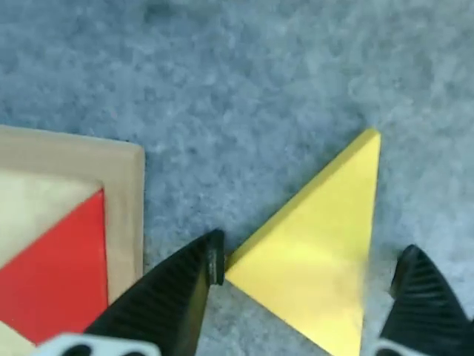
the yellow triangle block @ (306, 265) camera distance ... 11.3cm
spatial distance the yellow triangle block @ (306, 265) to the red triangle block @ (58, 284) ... 8.4cm
